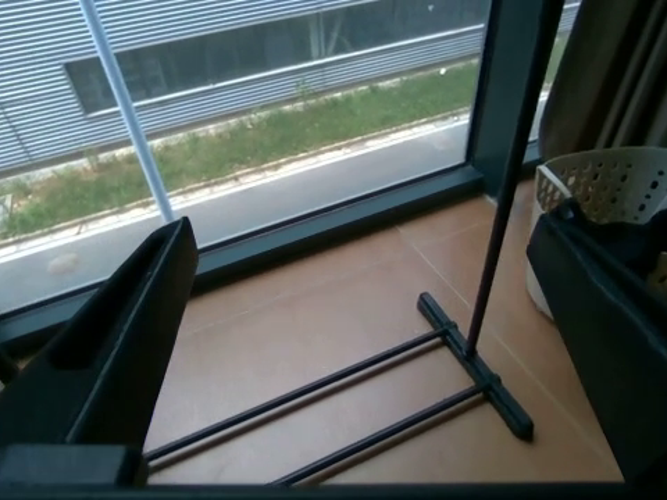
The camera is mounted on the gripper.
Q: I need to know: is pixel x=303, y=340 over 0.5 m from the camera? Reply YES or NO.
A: YES
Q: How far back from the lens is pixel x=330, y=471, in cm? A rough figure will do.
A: 88 cm
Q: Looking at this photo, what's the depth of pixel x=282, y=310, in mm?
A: 1160 mm
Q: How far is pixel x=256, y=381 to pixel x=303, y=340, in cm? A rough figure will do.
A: 15 cm
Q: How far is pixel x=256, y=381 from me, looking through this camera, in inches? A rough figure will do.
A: 40 in
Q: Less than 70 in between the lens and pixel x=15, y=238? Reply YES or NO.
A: YES
